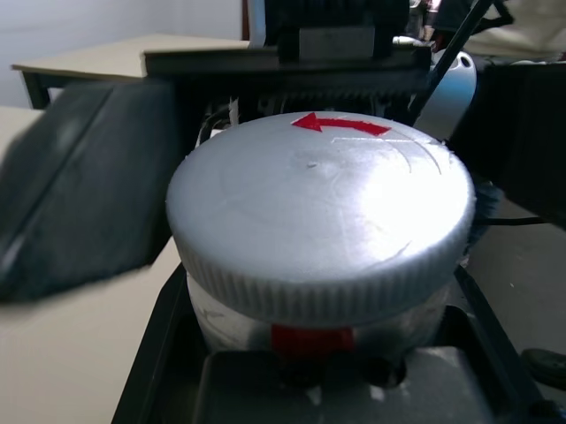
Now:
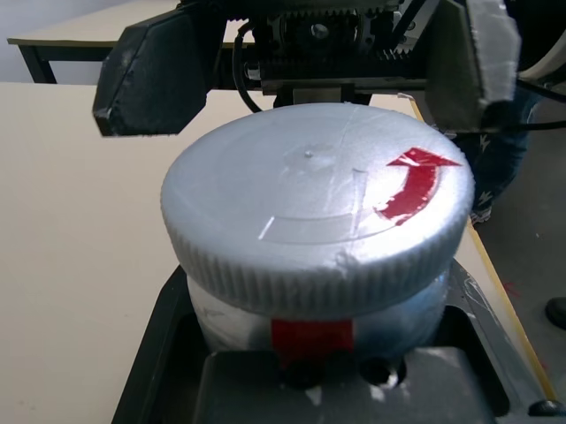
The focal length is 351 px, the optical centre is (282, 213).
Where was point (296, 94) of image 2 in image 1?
hidden
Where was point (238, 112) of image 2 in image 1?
hidden
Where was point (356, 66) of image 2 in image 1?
hidden
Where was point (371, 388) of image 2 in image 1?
on the gripper
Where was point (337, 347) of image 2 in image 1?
on the gripper
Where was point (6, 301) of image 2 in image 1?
out of view
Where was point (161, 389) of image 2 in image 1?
on the gripper
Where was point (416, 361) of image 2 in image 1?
on the gripper
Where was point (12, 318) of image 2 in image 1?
out of view
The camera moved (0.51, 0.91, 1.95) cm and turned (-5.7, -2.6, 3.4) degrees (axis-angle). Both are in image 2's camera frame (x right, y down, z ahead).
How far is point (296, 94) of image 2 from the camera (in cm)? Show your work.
Same point in image 1: hidden, so can't triangulate
Depth ≈ 16.7 cm
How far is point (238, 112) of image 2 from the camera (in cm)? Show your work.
Same point in image 1: hidden, so can't triangulate
Depth ≈ 57.0 cm
